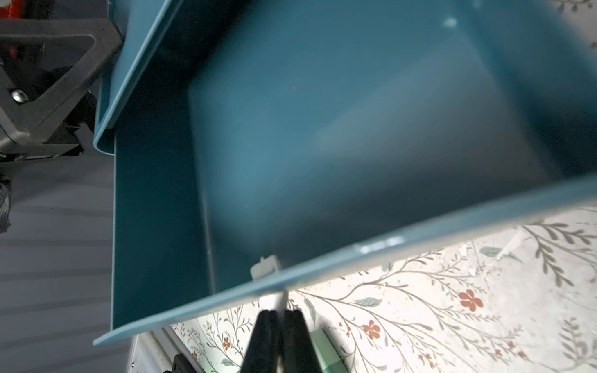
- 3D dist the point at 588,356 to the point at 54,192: 701 millimeters.
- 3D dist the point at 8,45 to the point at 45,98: 34 millimeters.
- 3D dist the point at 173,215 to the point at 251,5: 129 millimeters.
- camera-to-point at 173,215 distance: 170 millimeters.
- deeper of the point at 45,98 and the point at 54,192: The point at 54,192.
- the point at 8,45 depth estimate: 140 millimeters.
